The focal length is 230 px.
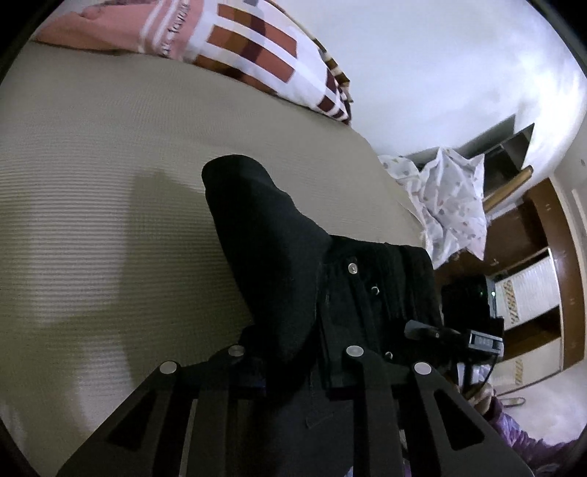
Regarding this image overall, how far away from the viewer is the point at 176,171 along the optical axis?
0.175 m

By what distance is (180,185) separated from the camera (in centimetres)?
17.5

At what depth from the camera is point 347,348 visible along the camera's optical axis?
86 mm

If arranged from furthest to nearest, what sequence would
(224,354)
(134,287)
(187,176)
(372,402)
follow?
(187,176)
(134,287)
(224,354)
(372,402)

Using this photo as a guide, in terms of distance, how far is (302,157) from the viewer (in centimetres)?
33.9

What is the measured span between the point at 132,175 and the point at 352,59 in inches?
26.69

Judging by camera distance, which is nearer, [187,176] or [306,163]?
[187,176]

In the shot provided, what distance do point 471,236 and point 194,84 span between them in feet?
4.915

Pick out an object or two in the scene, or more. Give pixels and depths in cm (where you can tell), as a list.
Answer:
- black pants (294,279): 11.1 cm
- beige bed (110,228): 12.1 cm
- patterned pillow (250,55)
- crumpled floral cloth (451,198): 108.0 cm

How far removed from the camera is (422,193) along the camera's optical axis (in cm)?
110.0

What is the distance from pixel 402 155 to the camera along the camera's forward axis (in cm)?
110.4

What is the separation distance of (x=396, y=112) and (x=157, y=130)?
92.7cm

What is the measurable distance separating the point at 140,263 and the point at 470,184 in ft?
5.227

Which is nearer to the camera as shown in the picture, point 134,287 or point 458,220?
point 134,287

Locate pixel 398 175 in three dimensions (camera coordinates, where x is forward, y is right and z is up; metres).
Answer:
(1.009, 0.527, 0.363)

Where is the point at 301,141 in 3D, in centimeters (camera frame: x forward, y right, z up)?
(35.6, 1.3, 18.2)

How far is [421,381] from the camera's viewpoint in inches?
2.48

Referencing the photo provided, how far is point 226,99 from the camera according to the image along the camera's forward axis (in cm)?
25.8
